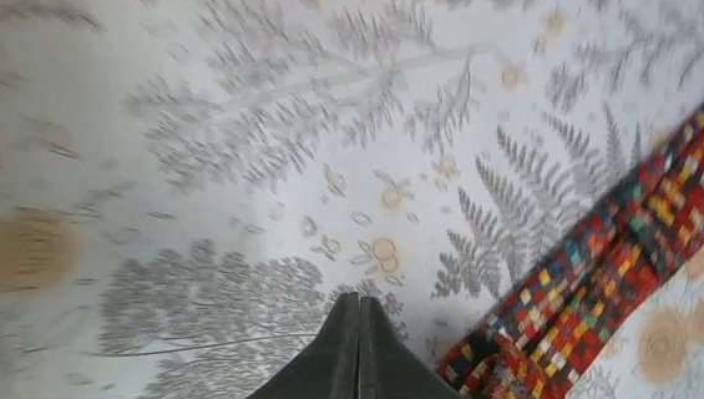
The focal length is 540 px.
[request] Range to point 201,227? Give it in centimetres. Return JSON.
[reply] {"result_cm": 21.7}
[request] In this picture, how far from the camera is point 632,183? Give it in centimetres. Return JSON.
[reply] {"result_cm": 29.2}
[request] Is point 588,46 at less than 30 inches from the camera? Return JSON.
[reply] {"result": true}
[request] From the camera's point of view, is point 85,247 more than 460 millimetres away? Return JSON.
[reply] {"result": false}
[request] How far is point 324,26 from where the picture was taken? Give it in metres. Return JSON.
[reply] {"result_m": 0.234}
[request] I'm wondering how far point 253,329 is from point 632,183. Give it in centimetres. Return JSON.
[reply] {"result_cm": 21.8}
